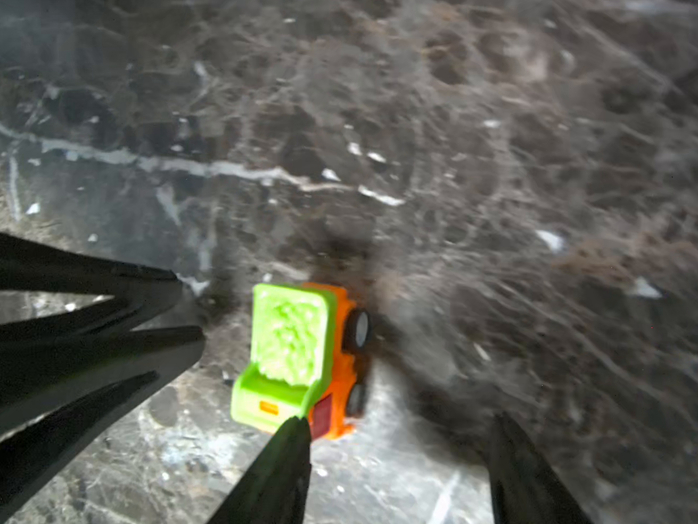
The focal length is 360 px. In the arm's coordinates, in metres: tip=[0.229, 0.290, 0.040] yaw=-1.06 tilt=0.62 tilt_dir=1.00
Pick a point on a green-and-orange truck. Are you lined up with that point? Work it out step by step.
Green-and-orange truck: at (296, 358)
Spot straight below the gripper: (423, 391)
Gap right in the picture ≈ -0.031 m
Gap up in the picture ≈ 0.015 m
Picture right, in the arm's axes = (cos(yaw), sin(yaw)) = (cos(-1.06), sin(-1.06)) = (0.489, -0.872)
Picture up, in the arm's axes = (-sin(yaw), cos(yaw)) = (0.872, 0.489)
Move = gap right * picture right + gap up * picture up = -0.031 * (0.489, -0.872) + 0.015 * (0.872, 0.489) = (-0.002, 0.034) m
Goal = tip + move = (0.229, 0.290) + (-0.002, 0.034) = (0.227, 0.324) m
Distance to move = sqrt((-0.002)^2 + 0.034^2) = 0.034 m
Lined up (within 0.02 m)? 0.034 >= 0.02, so no
